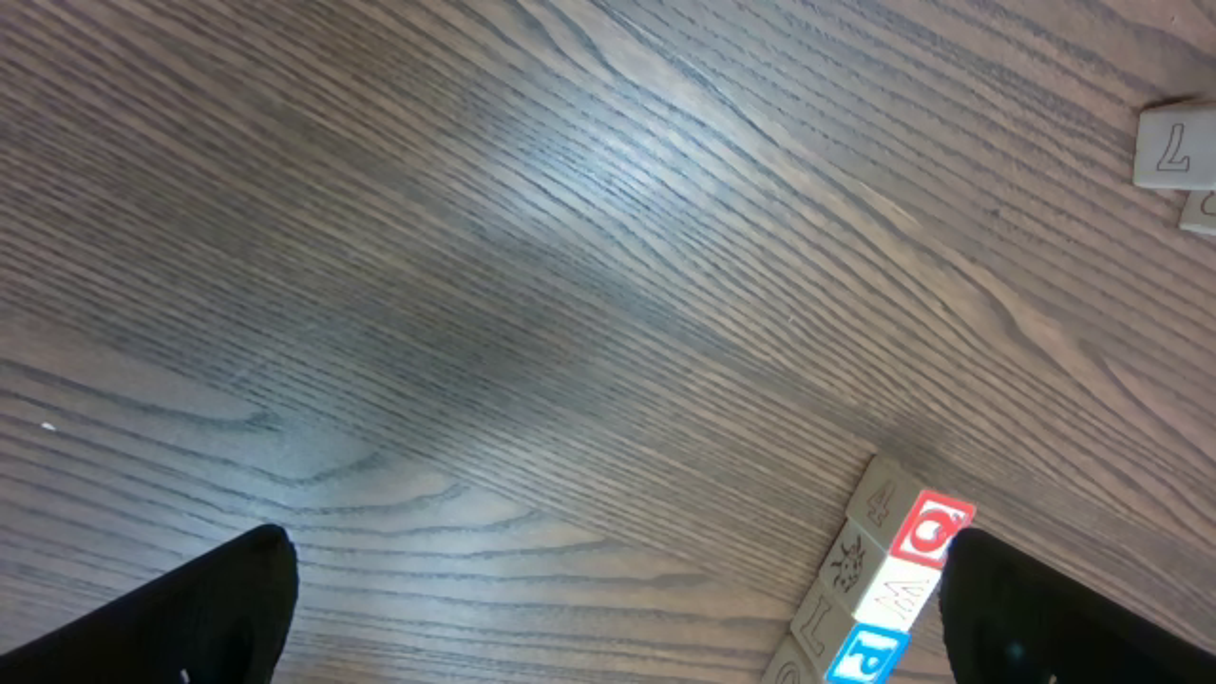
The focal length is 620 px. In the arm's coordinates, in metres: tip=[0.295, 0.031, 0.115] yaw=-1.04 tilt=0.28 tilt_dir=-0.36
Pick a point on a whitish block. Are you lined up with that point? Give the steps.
Whitish block: at (1175, 139)
Spot straight below the gripper: (528, 341)
Offset right in the picture ≈ 0.240 m
Offset up in the picture ≈ 0.070 m
Picture right, in the arm's axes = (cos(yaw), sin(yaw)) = (cos(-1.04), sin(-1.04)) = (0.506, -0.862)
Picture up, in the arm's axes = (-sin(yaw), cos(yaw)) = (0.862, 0.506)
Move = offset right · picture right + offset up · picture up = 0.240 · (0.506, -0.862) + 0.070 · (0.862, 0.506) = (0.182, -0.171) m
Goal = tip + move = (0.295, 0.031) + (0.182, -0.171) = (0.477, -0.140) m
Distance to move = √(0.182² + (-0.171)²) = 0.250 m
Lined up (within 0.02 m)? 0.250 ≥ 0.02, so no
